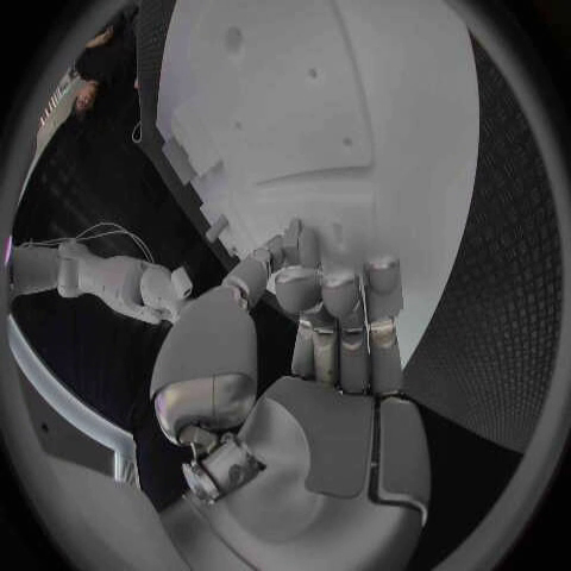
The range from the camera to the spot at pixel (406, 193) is 6.6 cm.
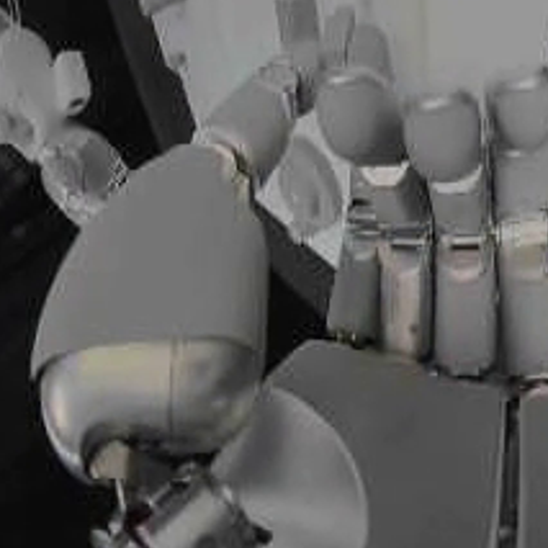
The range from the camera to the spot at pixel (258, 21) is 19.1 cm.
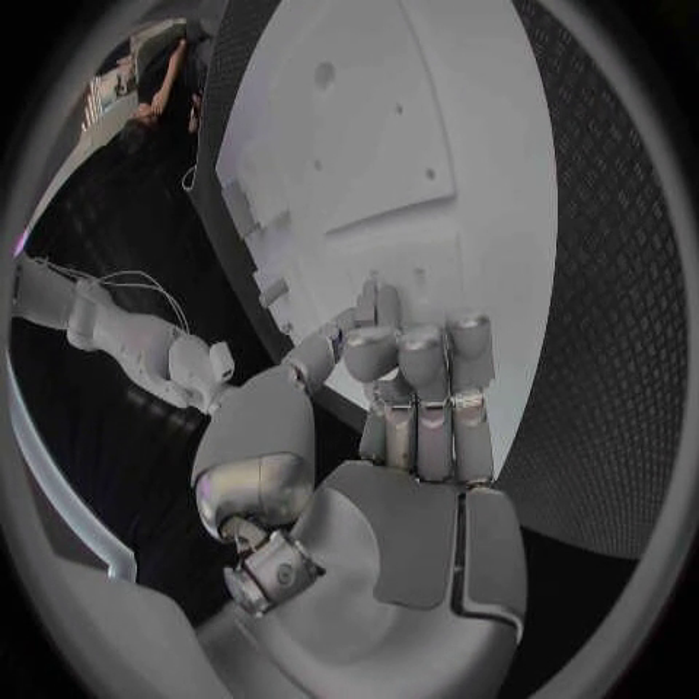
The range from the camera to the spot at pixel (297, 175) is 14.2 cm.
